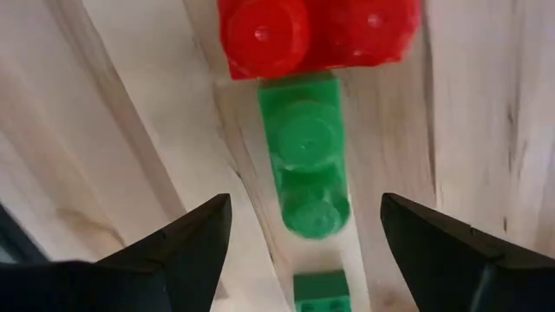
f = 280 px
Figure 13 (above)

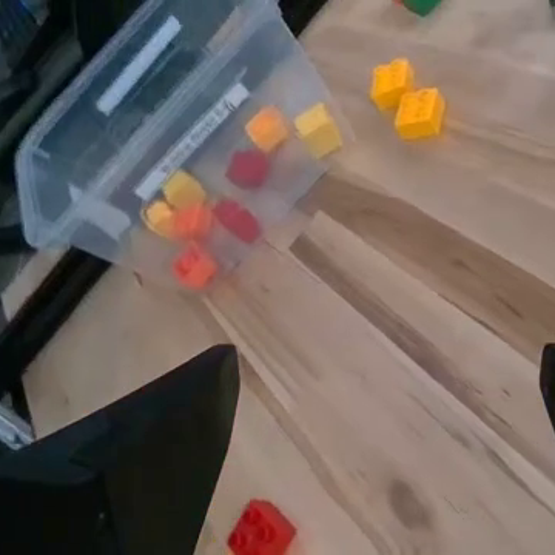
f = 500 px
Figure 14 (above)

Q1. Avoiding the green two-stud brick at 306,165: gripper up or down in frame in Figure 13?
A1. Down

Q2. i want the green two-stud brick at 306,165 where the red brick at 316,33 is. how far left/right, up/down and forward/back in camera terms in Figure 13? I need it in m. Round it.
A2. Right 0.00 m, then up 0.04 m, then back 0.01 m

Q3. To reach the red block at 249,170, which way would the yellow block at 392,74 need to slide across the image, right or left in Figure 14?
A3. Left

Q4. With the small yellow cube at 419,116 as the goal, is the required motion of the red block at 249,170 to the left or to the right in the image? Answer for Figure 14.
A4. Right

